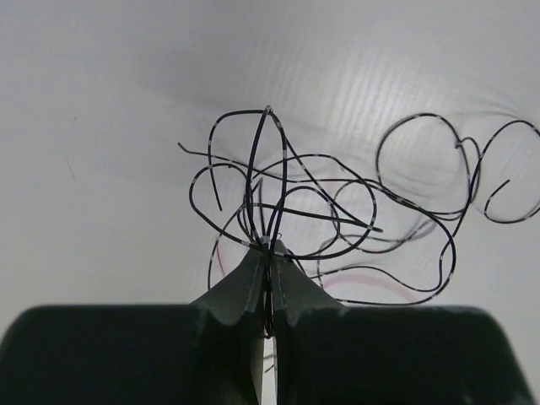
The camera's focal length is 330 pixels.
Looking through the camera, the surface at (52,118) is about 20.9 centimeters away.
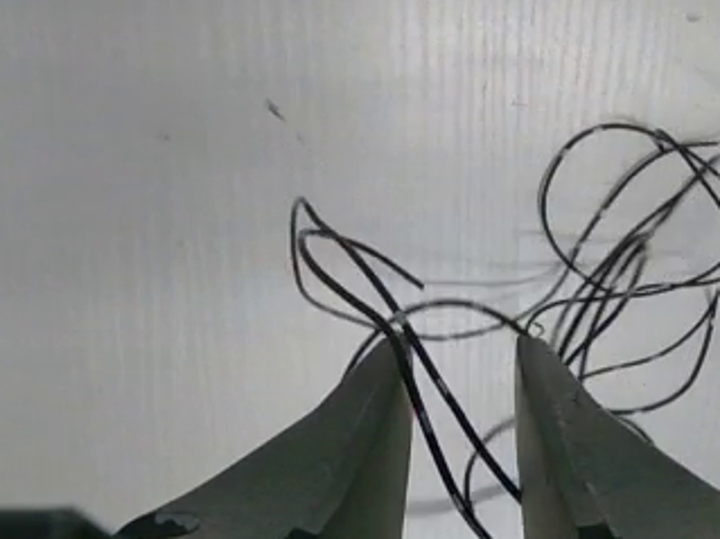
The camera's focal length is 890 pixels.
Looking through the camera, the surface at (551,89) is about 28.1 centimeters away.
